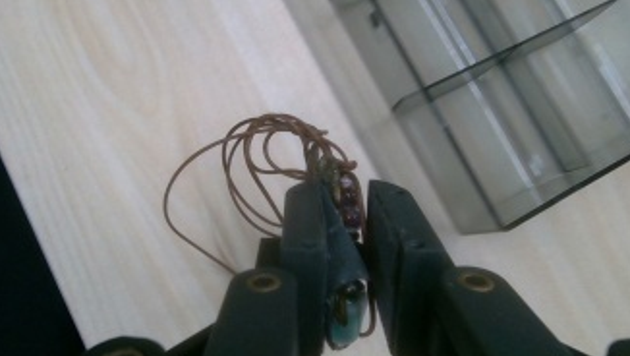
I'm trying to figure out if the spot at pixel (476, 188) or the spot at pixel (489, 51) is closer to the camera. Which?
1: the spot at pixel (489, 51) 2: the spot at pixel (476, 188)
2: the spot at pixel (476, 188)
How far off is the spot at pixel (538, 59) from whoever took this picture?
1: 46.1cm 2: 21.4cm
2: 21.4cm
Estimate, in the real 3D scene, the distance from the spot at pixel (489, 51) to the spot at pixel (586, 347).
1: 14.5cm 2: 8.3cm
1: 14.5cm
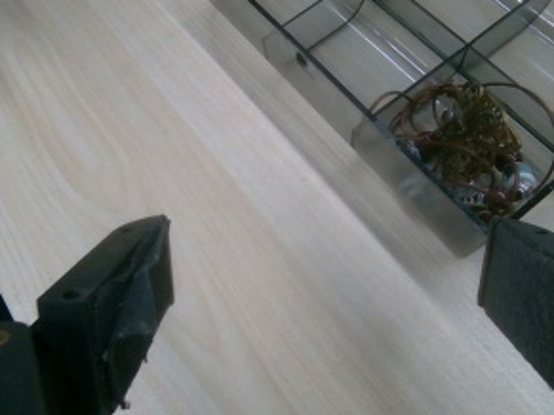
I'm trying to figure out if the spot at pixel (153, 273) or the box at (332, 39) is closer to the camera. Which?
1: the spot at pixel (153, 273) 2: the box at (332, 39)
1: the spot at pixel (153, 273)
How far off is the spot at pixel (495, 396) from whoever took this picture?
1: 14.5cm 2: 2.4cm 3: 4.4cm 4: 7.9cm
1: 14.5cm
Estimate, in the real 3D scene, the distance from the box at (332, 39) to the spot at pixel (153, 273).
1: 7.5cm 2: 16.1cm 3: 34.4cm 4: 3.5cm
2: 16.1cm
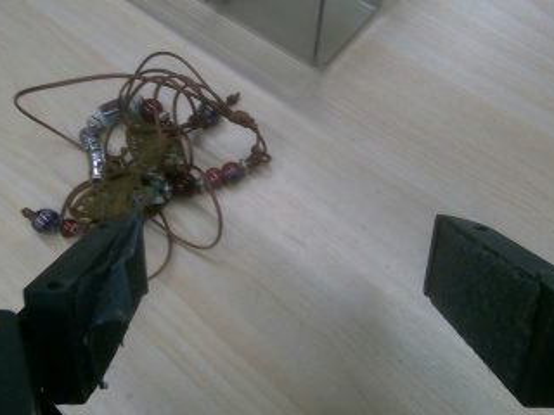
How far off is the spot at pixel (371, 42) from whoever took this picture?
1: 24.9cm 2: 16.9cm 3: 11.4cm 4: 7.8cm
2: 16.9cm
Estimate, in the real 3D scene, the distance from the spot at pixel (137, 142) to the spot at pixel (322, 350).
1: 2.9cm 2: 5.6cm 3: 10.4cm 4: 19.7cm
3: 10.4cm
